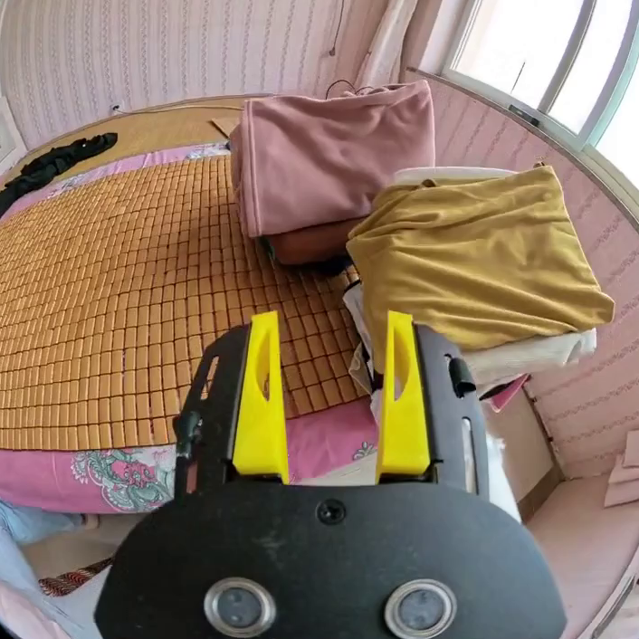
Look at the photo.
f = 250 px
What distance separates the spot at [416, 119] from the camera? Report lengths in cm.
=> 27.7 cm.
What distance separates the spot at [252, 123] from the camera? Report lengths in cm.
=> 28.0 cm.
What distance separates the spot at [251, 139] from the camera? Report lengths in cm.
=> 28.3 cm.
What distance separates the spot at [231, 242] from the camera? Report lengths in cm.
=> 46.9 cm.
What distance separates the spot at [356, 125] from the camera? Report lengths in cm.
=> 28.7 cm.
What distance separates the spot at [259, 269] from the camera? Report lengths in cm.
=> 44.3 cm.
